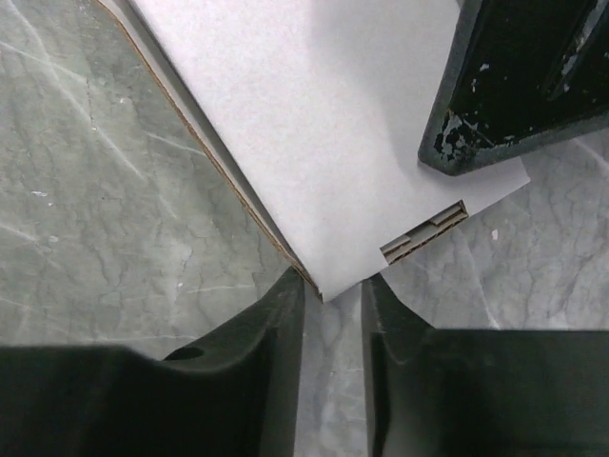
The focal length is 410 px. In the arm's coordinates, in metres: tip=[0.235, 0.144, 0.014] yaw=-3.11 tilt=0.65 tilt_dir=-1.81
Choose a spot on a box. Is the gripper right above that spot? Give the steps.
Box: at (298, 80)
Spot straight below the gripper: (336, 278)
Error right in the image ≈ -0.013 m
Error up in the image ≈ 0.066 m
Image right, in the arm's axes = (cos(yaw), sin(yaw)) = (cos(-3.11), sin(-3.11)) = (-1.000, -0.032)
Image up, in the arm's axes = (-sin(yaw), cos(yaw)) = (0.032, -1.000)
Move = error right · image right + error up · image up = -0.013 · (-1.000, -0.032) + 0.066 · (0.032, -1.000) = (0.015, -0.066) m
New position = tip + move = (0.235, 0.144) + (0.015, -0.066) = (0.250, 0.078) m
Length of the move = √(0.015² + (-0.066)²) = 0.068 m
Lined up (within 0.02 m)? 0.068 ≥ 0.02, so no
